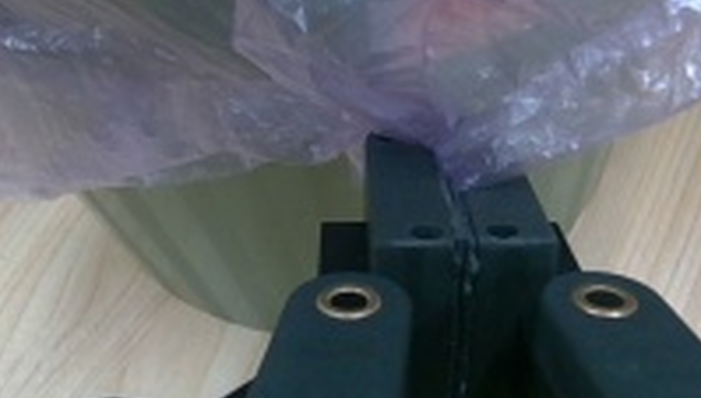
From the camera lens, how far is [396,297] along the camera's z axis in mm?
75

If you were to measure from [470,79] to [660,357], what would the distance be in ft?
0.153

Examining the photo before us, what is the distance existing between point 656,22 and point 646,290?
0.137 feet

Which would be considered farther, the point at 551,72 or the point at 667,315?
the point at 551,72

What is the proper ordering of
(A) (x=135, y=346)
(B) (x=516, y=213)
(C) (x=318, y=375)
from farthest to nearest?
(A) (x=135, y=346), (B) (x=516, y=213), (C) (x=318, y=375)

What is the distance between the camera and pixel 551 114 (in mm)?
99

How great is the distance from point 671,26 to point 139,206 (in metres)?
0.117

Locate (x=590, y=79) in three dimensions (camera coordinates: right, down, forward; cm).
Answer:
(3.2, -1.6, 10.0)

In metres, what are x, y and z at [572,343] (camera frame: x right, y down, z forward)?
(0.020, 0.013, 0.069)

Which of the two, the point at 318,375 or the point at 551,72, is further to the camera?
the point at 551,72

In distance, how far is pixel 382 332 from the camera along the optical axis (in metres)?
0.070

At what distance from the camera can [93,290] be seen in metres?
0.220

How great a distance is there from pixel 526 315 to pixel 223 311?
0.431ft

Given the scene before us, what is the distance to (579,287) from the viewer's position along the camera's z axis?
0.078 metres

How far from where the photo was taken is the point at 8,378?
0.206 meters

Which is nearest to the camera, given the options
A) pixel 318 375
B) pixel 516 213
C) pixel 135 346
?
pixel 318 375

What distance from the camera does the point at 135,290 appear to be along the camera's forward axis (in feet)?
0.716

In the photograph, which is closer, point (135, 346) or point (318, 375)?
point (318, 375)

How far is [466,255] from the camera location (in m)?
0.083

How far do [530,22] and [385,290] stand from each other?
45mm

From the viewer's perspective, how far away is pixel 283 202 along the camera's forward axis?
0.500 feet

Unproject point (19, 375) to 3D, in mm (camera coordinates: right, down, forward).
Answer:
(-88, 47, 206)
